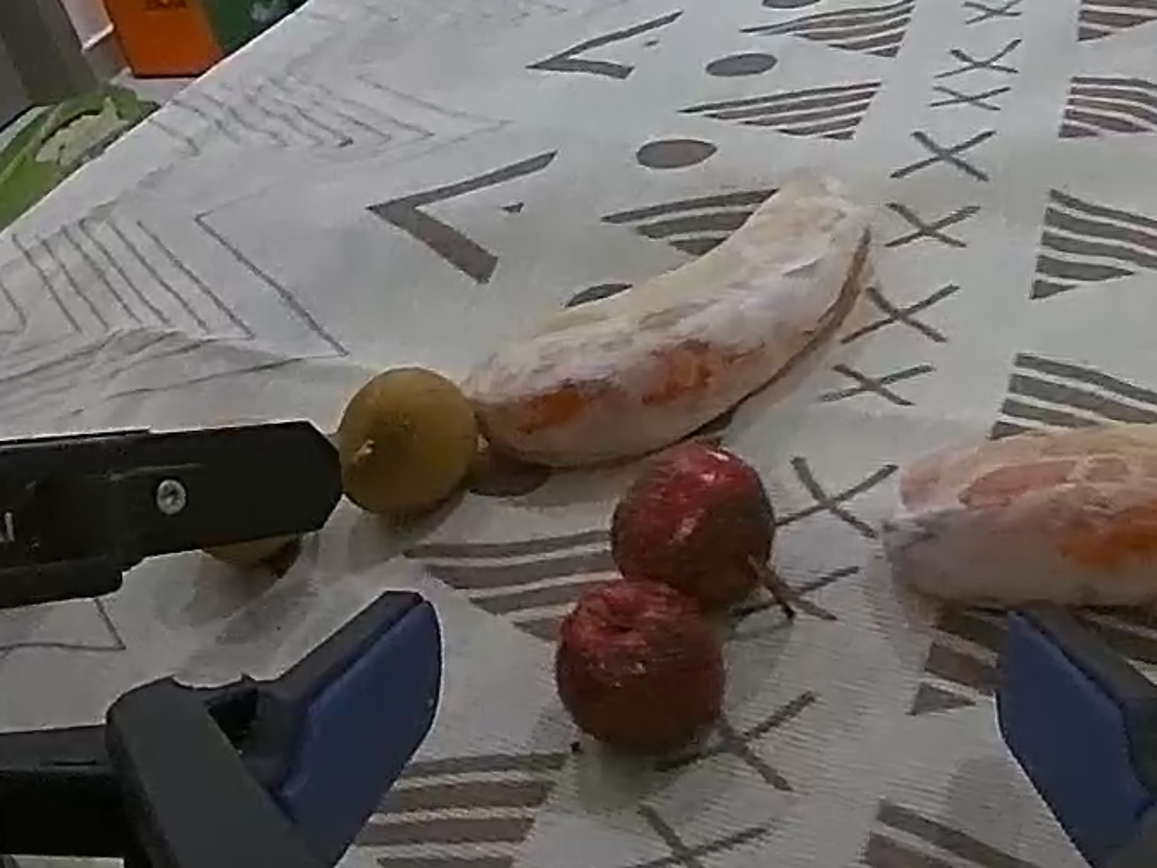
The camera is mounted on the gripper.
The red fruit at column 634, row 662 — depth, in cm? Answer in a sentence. The distance between the lens and the red fruit at column 634, row 662 is 17.2 cm.
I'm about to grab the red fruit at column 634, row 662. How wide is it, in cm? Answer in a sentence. To grasp the red fruit at column 634, row 662, the gripper must open about 2.4 cm.
